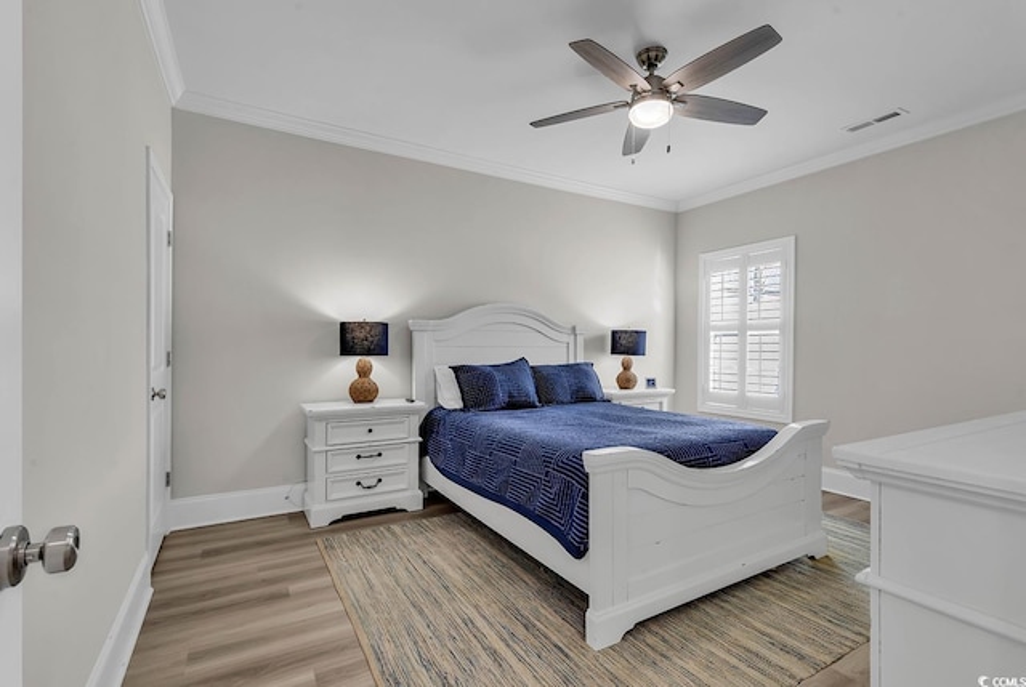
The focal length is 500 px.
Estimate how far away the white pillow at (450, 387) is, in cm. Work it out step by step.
Opposite edges: (442, 365), (451, 410)
Real span ≈ 34.5 cm
Span in the image = √((451 − 442)² + (410 − 365)²) = 46 px
Distance = focal length × real span / span in the image = 500 × 34.5 / 46 = 375.0 cm
